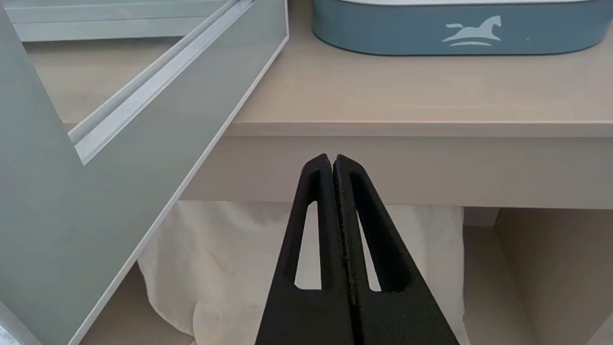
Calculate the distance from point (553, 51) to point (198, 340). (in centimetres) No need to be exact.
65cm.

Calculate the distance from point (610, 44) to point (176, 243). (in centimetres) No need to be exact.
61cm.

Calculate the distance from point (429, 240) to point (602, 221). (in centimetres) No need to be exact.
22cm.

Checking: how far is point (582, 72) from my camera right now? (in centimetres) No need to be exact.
39cm.

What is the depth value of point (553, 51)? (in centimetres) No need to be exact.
42cm.

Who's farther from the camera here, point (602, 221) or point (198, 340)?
Point (198, 340).

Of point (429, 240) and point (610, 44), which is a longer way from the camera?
Point (429, 240).

